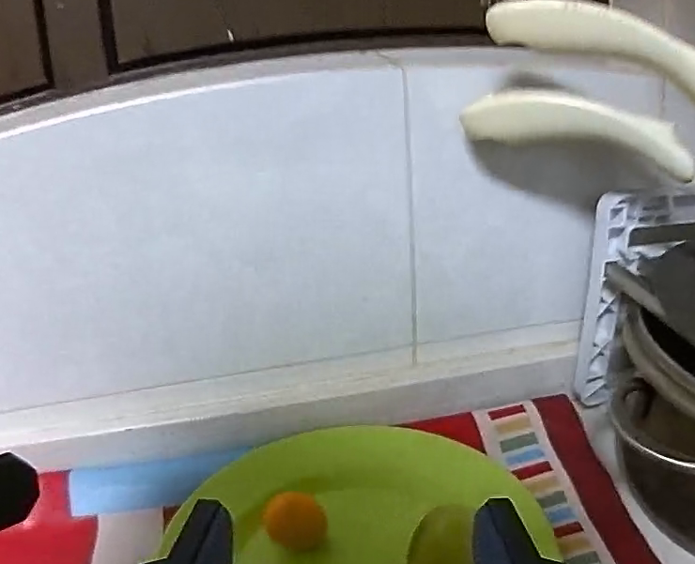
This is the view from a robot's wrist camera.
### Would you say the spot at pixel <190, 119> or the spot at pixel <428, 349> is farther from the camera?
The spot at pixel <428, 349>.

### Pick the nearer of the spot at pixel <649, 192> and the spot at pixel <415, 373>.
The spot at pixel <649, 192> is nearer.

### What distance separates the spot at pixel <154, 176> from the camera?
The spot at pixel <154, 176> sits about 0.316 m away.

### The spot at pixel <640, 415> — depth?
Roughly 0.301 m.

### From the camera's point of view, is the spot at pixel <676, 319> more than 0.4 m away?
Nope

